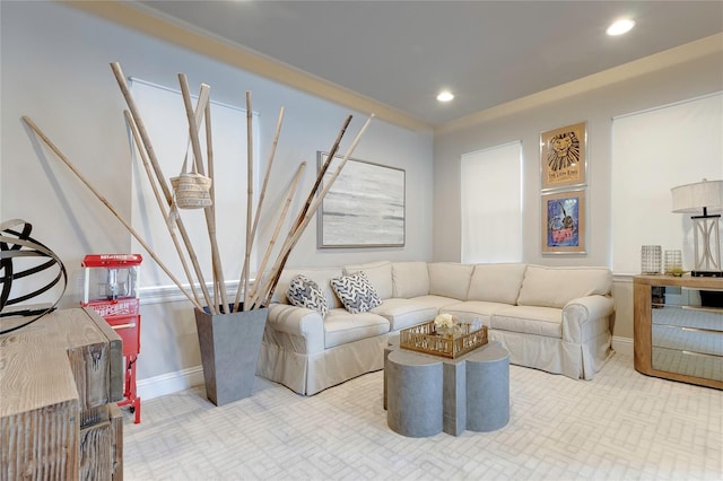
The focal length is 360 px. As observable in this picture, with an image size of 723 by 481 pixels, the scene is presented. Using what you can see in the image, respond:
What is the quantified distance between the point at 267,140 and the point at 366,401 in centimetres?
237

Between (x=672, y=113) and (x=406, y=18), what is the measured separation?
8.62 feet

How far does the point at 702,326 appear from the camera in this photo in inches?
106

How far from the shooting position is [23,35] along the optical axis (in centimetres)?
219

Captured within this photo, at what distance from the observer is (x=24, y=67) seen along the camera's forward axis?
2.19 m

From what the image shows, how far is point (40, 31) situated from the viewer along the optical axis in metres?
2.25

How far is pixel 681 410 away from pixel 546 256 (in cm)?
192

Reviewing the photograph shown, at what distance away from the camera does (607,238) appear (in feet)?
11.7

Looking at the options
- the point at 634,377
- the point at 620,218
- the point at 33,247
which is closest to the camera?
the point at 33,247

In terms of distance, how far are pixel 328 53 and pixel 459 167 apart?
2451 millimetres

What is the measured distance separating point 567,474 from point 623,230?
2.66m

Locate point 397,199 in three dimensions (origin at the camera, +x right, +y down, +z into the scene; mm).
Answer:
(450, -522, 4535)

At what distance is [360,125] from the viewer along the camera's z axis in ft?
13.7

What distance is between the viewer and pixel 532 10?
2.44 meters

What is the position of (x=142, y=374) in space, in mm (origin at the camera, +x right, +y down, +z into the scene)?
(-1587, 972, 2602)

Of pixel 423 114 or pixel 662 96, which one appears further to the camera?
pixel 423 114

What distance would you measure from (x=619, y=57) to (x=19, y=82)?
4.43 metres

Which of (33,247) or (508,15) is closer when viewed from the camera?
(33,247)

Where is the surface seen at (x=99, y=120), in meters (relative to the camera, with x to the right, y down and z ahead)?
(-1.78, -0.82, 2.45)

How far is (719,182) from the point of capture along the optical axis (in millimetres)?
2672

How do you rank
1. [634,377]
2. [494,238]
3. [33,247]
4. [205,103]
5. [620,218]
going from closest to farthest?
1. [33,247]
2. [205,103]
3. [634,377]
4. [620,218]
5. [494,238]

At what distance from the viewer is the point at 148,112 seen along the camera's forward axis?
104 inches
